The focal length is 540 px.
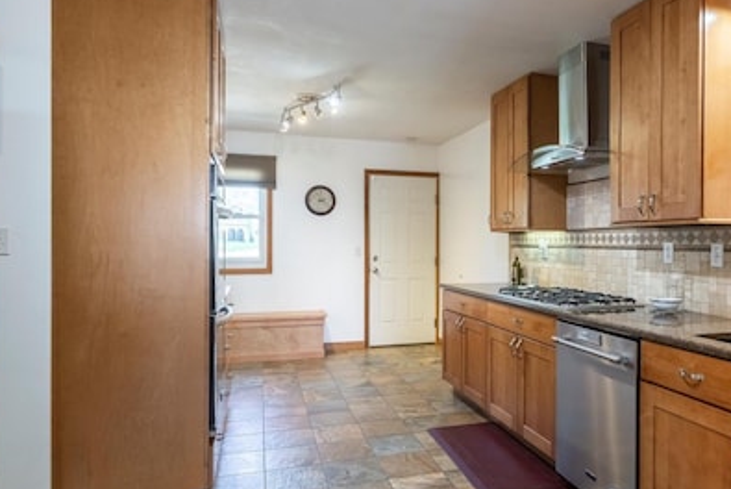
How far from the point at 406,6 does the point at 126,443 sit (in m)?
2.47

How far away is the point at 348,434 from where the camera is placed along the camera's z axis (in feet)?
11.7

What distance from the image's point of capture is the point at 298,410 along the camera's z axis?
4111 mm

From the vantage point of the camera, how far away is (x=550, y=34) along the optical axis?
3.03 metres

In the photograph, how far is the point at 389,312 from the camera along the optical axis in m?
6.42

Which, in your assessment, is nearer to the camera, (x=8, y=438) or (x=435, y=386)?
(x=8, y=438)

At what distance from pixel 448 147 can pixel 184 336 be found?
4330 millimetres

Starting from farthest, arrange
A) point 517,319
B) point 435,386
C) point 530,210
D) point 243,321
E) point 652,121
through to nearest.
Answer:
point 243,321, point 435,386, point 530,210, point 517,319, point 652,121

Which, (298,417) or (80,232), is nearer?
(80,232)

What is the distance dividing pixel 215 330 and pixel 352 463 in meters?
1.06

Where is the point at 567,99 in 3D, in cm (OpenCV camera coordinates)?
(129, -93, 329)

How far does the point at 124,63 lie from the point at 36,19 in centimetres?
36

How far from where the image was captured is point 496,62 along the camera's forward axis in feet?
11.7

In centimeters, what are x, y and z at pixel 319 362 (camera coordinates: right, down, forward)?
(-44, 122, 572)

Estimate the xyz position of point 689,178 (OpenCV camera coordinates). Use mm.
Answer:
(1442, -294, 2213)

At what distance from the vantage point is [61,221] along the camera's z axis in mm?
2575

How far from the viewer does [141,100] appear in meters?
2.63

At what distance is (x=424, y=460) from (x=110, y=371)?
167 centimetres

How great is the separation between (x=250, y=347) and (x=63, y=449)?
10.7ft

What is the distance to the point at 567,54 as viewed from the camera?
129 inches

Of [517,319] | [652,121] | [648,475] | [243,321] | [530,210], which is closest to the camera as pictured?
[648,475]

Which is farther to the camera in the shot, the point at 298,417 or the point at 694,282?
the point at 298,417

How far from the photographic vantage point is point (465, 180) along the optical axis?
227 inches
